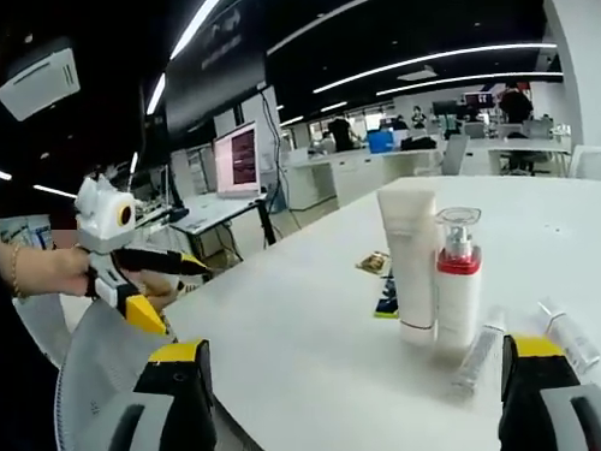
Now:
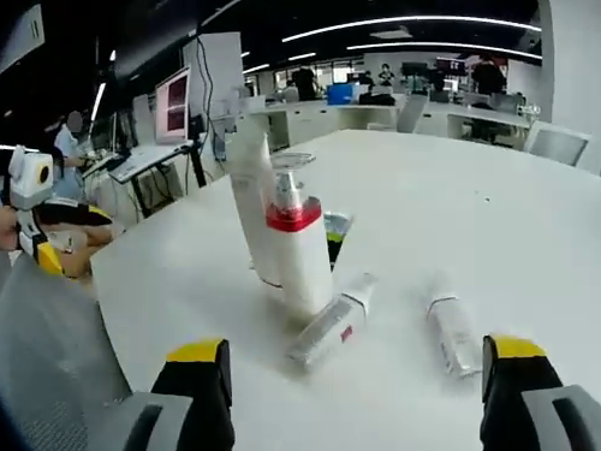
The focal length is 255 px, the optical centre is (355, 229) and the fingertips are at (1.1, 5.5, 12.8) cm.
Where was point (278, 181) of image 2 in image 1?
[453, 233]
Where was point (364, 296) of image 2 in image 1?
[500, 324]
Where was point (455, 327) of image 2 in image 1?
[574, 333]
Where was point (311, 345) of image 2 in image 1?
[476, 371]
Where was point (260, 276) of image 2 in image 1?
[402, 320]
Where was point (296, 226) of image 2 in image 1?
[469, 270]
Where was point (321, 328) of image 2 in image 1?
[481, 356]
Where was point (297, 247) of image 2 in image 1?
[469, 288]
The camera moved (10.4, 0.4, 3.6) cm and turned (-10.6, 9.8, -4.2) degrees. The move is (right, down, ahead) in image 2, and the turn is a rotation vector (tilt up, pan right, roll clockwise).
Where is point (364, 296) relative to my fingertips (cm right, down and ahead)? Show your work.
Same point in image 1: (500, 324)
Lens distortion: too large to triangulate
Depth ≈ 24.4 cm
Right of the camera ≈ 0.9 cm
Down from the camera ≈ 6.6 cm
From the fingertips = (right, down, depth) - fingertips = (0.9, 6.6, 24.4) - (1.1, 5.5, 12.8) = (-0.2, 1.1, 11.6) cm
Would closing now pinch that exact spot? no
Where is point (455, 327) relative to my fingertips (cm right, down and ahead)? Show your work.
Same point in image 1: (574, 333)
Lens distortion: too large to triangulate
Depth ≈ 20.0 cm
Right of the camera ≈ 8.7 cm
Down from the camera ≈ 8.6 cm
From the fingertips = (right, down, depth) - fingertips = (8.7, 8.6, 20.0) - (1.1, 5.5, 12.8) = (7.6, 3.1, 7.2) cm
Would closing now pinch that exact spot? no
